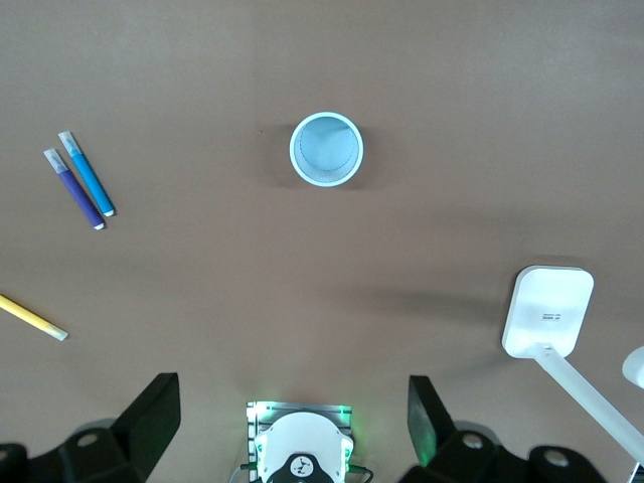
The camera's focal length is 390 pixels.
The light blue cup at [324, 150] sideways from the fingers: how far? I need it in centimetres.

right 1.5 centimetres

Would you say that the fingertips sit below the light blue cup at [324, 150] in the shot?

yes

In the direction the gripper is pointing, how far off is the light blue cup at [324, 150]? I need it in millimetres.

423 millimetres

